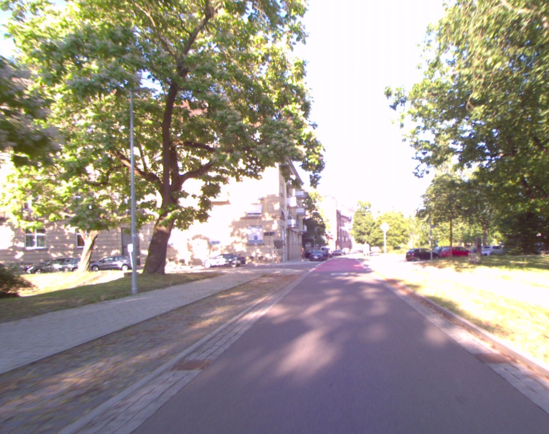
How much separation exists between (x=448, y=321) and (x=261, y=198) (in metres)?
38.3

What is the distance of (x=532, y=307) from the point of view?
7409mm

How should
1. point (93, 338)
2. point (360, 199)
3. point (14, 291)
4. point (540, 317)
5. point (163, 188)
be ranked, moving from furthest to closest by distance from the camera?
point (360, 199) > point (163, 188) > point (14, 291) > point (93, 338) > point (540, 317)

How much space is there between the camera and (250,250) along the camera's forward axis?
1759 inches

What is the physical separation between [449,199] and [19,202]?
2440 centimetres

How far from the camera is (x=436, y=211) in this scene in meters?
25.8

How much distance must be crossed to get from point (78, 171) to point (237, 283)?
304 inches

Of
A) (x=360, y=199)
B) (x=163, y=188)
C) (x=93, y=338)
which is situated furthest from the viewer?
(x=360, y=199)

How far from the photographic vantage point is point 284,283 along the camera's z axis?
17787 millimetres

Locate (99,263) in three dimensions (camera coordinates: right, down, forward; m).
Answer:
(-16.79, 4.77, 39.75)

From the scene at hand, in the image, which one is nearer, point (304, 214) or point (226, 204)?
point (226, 204)

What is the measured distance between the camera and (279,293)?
14.1 metres

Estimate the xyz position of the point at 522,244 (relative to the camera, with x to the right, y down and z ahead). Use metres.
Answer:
(23.63, 2.42, 31.49)

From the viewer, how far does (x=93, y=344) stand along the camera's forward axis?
7.22 m

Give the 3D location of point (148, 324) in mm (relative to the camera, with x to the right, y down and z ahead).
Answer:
(-2823, 2513, 8923)

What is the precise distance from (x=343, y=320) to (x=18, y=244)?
148 feet

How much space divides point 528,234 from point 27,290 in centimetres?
3606

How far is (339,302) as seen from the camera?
430 inches

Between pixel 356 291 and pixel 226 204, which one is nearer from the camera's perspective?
pixel 356 291

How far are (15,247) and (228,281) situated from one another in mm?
34237

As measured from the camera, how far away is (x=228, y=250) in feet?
147

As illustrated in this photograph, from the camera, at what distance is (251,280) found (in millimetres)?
19481

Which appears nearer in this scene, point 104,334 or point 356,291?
point 104,334
